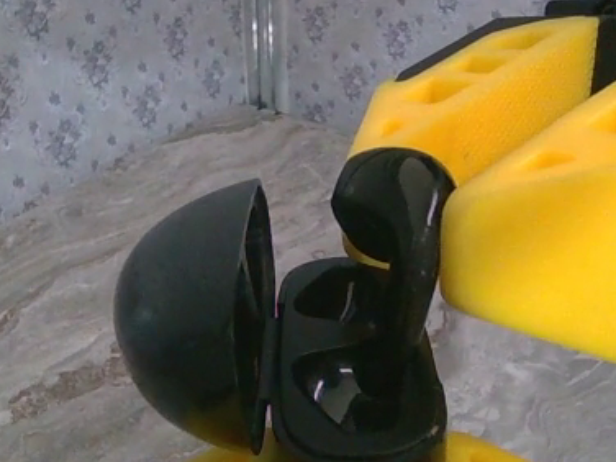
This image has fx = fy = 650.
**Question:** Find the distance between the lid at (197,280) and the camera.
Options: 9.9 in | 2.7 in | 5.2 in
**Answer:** 2.7 in

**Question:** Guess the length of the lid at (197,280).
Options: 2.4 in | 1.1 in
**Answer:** 1.1 in

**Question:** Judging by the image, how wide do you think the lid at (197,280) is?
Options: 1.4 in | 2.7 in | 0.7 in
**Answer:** 0.7 in

